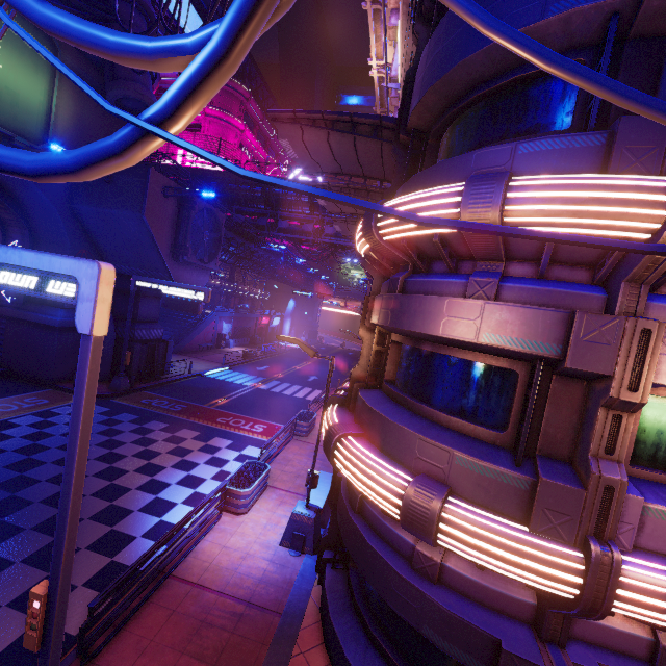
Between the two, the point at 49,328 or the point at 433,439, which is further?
the point at 49,328

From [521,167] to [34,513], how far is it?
14.7 meters

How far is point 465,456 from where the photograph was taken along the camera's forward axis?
16.5 feet

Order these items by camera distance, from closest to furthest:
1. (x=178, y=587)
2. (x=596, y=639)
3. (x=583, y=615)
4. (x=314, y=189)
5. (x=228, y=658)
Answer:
1. (x=314, y=189)
2. (x=583, y=615)
3. (x=596, y=639)
4. (x=228, y=658)
5. (x=178, y=587)

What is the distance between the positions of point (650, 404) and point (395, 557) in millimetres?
4811

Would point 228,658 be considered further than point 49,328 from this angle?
No

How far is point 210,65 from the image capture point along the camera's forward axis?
2047 mm

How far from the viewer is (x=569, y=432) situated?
4777 mm

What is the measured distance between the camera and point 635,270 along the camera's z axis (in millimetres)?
4277

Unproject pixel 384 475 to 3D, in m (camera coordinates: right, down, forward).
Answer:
(0.86, 2.36, 5.53)

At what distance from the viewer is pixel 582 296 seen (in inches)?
189

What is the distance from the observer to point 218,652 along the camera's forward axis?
670 cm

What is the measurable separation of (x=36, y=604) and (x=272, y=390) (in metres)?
23.1

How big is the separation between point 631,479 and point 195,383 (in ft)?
85.4

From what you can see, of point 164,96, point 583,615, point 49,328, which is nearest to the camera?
point 164,96

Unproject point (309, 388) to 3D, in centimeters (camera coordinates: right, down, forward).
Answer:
(-217, 516, 3086)

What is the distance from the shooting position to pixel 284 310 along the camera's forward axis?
232 ft

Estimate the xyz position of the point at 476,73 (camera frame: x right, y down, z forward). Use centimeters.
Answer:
(250, -453, 581)

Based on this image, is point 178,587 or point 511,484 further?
point 178,587

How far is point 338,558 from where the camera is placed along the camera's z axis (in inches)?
342

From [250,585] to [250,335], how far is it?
45664 mm

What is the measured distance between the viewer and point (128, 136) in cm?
215

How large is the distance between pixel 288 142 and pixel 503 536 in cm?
1219
